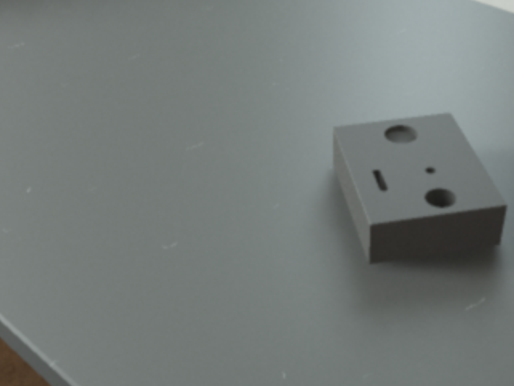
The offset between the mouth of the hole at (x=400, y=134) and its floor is 5 millimeters.
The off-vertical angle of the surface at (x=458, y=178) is 90 deg.
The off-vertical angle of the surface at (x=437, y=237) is 0 deg.
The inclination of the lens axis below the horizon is 37 deg.
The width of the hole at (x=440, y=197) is 19 millimeters.
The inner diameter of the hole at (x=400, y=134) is 23 millimeters.
